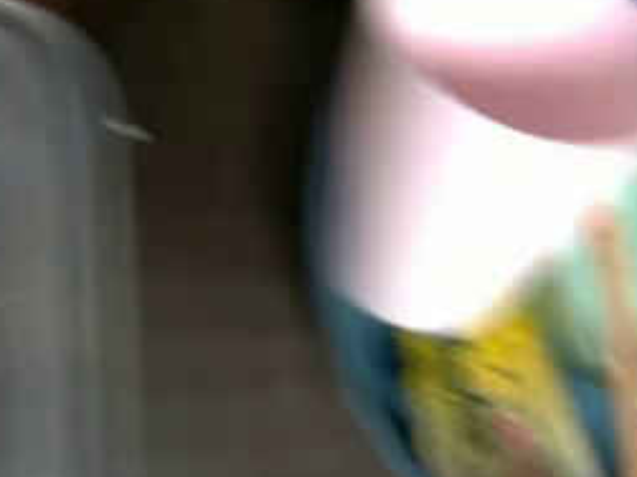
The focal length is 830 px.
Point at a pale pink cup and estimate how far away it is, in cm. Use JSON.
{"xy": [511, 82], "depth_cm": 18.6}
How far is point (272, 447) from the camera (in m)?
0.256
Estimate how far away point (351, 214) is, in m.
0.207
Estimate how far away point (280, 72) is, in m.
0.259
